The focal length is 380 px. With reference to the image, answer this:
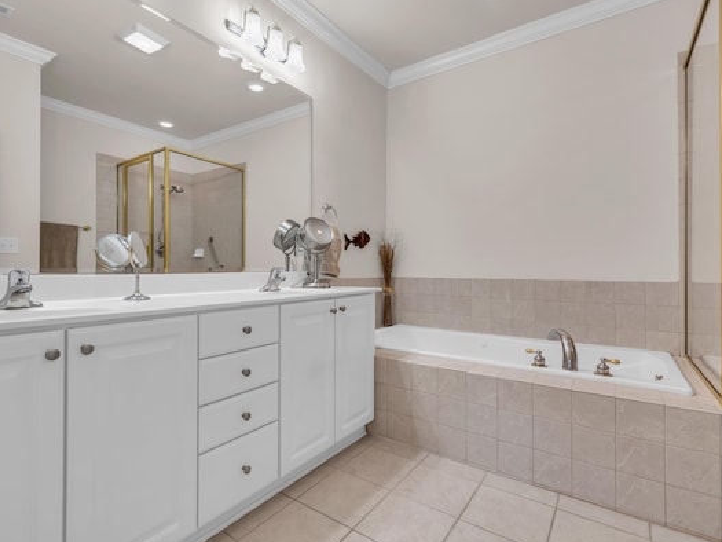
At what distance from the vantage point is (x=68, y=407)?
0.85 meters

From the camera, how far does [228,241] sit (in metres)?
1.87

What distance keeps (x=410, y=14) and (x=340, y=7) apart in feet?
1.41

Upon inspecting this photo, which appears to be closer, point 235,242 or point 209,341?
point 209,341

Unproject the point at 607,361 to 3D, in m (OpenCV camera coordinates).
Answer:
(1.26, 0.46, 2.03)

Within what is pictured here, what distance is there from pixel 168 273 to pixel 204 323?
57 centimetres

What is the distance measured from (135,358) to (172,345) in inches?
4.2

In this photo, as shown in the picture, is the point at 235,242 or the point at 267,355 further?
the point at 235,242

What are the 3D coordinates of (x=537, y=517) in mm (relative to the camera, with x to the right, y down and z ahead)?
(661, 936, 1481)

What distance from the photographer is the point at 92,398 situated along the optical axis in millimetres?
900

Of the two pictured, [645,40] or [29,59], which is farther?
[645,40]

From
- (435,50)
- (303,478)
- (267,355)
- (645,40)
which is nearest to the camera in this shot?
(267,355)

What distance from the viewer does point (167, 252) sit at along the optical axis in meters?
1.58

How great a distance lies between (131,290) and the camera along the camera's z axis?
1.46 m

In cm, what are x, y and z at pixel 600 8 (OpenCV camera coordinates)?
(138, -152, 228)

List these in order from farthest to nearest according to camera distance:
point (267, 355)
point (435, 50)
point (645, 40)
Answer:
point (435, 50), point (645, 40), point (267, 355)

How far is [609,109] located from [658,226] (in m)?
0.72

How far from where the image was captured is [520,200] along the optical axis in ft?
8.37

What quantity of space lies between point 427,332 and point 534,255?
885 millimetres

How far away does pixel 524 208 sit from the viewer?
254 centimetres

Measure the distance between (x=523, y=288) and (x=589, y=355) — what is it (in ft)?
1.74

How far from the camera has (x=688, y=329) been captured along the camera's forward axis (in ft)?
6.76

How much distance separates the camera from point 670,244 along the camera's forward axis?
84.9 inches
